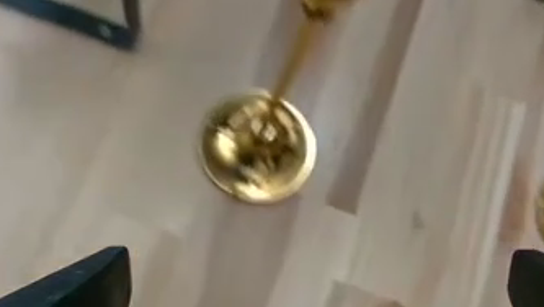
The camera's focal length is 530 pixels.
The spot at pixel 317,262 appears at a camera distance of 12 inches.
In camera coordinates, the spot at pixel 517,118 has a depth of 14 inches.
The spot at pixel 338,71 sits 13 inches from the camera.
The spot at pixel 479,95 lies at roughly 14 inches from the camera.
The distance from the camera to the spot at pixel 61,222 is 11 inches.
